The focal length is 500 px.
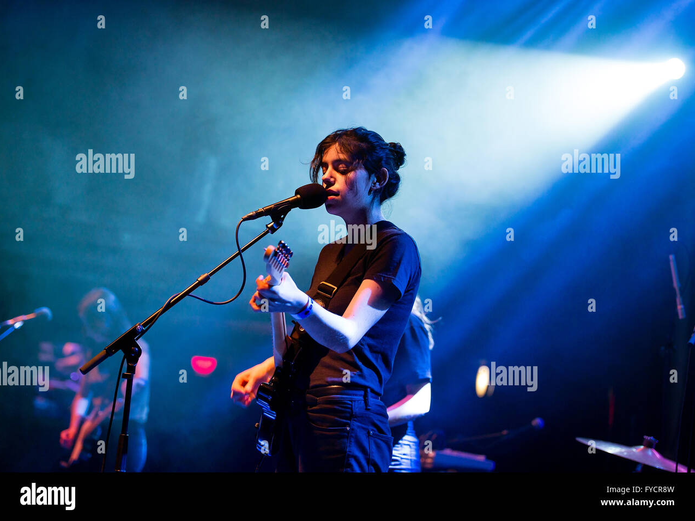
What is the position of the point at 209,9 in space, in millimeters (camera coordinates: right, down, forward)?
(-1033, -1873, 3728)

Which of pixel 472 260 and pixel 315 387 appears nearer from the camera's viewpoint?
pixel 315 387

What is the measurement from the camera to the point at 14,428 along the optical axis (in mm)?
3456

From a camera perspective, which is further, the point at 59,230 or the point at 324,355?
the point at 59,230

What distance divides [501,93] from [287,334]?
2.96 metres

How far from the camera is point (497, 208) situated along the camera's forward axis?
3.87 m

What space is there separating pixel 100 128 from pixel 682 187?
175 inches

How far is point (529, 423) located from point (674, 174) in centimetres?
224

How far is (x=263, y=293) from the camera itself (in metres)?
1.26

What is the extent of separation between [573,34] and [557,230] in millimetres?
1504

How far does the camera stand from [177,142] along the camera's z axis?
12.1ft

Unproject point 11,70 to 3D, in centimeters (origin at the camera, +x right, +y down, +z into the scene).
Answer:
(-242, -137, 360)

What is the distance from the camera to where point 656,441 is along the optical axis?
2.66 meters

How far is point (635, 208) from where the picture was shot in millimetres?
3898

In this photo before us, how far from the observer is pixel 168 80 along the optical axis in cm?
370

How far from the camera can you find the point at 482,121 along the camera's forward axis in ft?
12.6

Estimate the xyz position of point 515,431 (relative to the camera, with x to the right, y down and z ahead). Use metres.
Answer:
(1.26, 1.29, 3.75)

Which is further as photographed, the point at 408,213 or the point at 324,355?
the point at 408,213

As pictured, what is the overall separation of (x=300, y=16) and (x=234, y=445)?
322 cm

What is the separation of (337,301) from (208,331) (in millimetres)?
2337

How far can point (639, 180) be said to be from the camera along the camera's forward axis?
391cm
